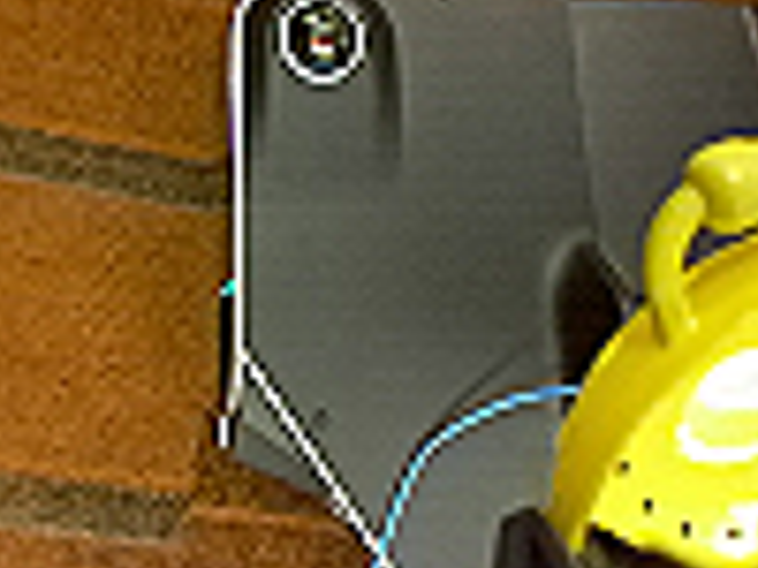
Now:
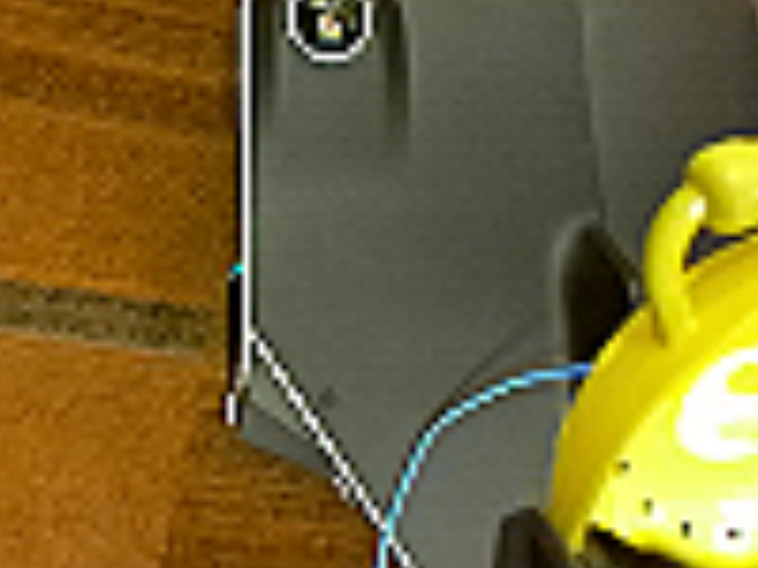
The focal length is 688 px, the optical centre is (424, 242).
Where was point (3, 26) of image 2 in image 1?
out of view
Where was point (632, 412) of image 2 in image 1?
on the gripper
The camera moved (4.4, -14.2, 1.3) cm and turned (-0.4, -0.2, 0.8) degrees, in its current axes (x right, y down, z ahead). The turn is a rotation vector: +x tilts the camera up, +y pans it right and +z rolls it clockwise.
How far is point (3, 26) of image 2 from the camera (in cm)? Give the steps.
Match in image 1: out of view, so can't triangulate
Depth by eye: about 67.1 cm
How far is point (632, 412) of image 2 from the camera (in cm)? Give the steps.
Match in image 1: it moves with the camera, so can't triangulate
Depth by eye: about 12.9 cm
